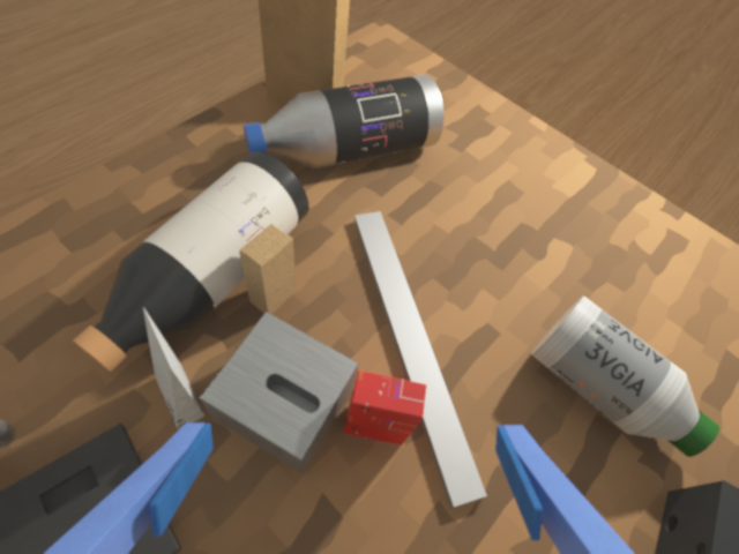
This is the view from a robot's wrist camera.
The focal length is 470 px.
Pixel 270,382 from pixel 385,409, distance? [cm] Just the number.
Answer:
8.3
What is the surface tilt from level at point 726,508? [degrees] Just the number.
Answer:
0
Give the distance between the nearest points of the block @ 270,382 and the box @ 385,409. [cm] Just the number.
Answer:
0.4
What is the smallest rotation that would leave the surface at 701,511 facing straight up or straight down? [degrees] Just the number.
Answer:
90
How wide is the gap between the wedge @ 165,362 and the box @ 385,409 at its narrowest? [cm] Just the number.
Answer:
9.5
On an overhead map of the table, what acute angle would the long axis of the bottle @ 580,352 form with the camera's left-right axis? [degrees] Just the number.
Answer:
44
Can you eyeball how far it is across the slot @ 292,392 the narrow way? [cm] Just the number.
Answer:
1.1
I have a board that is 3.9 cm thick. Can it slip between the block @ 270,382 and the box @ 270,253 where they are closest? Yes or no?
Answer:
No
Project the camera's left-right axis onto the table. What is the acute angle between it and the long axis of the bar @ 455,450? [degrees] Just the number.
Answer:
74
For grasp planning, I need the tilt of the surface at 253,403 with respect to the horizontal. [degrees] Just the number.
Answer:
0
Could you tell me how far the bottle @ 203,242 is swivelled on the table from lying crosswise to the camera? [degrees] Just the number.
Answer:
56
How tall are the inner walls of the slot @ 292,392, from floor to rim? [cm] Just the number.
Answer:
2.0
